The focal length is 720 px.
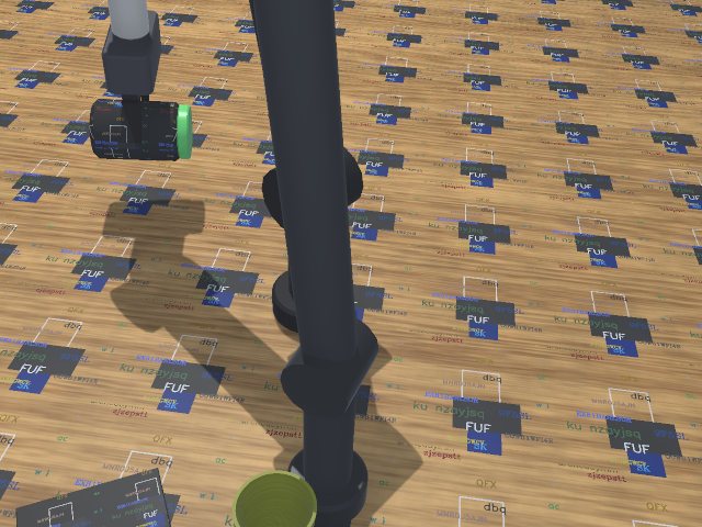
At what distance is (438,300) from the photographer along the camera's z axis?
3.166 feet

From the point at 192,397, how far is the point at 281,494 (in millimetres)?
224

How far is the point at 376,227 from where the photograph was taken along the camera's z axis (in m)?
1.082

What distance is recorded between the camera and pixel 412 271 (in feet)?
3.307

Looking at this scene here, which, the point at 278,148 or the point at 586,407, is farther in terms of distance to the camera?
the point at 586,407

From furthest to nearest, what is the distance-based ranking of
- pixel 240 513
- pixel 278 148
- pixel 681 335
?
pixel 681 335 → pixel 240 513 → pixel 278 148

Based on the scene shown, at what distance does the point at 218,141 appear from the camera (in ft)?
4.119

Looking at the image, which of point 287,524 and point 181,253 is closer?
point 287,524

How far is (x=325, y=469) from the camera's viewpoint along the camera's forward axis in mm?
670

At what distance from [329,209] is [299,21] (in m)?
0.130

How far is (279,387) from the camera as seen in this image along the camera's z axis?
2.759ft

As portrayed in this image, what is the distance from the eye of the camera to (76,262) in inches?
39.18

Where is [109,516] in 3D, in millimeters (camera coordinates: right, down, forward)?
(-210, 219, 627)

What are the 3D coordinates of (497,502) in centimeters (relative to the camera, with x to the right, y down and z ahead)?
(14.9, 24.3, 73.6)

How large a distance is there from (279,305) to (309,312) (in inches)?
14.00

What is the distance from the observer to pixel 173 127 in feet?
3.269

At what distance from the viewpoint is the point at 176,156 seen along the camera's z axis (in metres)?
1.023

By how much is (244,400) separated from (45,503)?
24.6 cm

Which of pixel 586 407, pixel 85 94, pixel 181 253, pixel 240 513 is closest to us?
pixel 240 513

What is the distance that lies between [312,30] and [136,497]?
44.2cm

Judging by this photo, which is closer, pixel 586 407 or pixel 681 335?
pixel 586 407

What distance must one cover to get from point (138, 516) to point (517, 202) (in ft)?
2.476

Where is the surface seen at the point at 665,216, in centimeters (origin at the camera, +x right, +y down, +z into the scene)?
(49.2, -7.3, 113.2)
